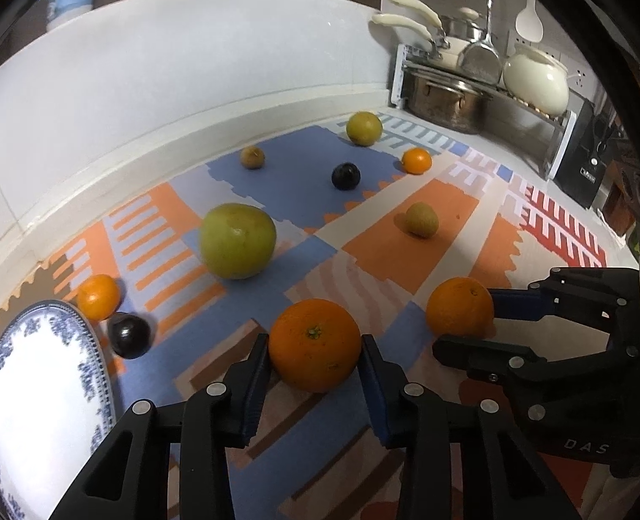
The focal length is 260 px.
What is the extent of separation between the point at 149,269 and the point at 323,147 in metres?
0.25

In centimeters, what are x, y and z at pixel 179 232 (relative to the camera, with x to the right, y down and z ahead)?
(-11.9, -2.5, 19.8)

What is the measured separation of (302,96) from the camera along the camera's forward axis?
365mm

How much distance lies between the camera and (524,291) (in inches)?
4.62

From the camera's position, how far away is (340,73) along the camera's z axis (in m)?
0.40

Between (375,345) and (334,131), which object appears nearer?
(375,345)

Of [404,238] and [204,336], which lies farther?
[404,238]

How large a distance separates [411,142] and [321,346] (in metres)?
0.37

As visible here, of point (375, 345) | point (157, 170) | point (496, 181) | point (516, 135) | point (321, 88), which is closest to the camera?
point (375, 345)

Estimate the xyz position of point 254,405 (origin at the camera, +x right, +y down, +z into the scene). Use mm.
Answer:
(-22, 49, 76)

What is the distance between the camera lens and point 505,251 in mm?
199

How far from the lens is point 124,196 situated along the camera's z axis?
23.5 centimetres

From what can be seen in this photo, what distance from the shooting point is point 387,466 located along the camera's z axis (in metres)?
0.09

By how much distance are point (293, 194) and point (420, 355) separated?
17.6 centimetres

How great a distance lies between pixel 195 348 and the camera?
13.1cm

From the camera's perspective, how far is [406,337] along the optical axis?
14.1 cm

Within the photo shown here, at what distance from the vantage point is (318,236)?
0.647 feet

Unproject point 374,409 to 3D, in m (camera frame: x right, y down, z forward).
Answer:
(0.020, 0.053, 0.080)

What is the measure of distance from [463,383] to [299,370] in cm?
9.7

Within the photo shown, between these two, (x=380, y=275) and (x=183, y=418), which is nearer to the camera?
(x=183, y=418)

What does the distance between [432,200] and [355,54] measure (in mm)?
371

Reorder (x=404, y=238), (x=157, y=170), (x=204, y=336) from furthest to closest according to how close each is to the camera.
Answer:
(x=157, y=170), (x=404, y=238), (x=204, y=336)

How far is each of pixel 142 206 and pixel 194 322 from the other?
165 millimetres
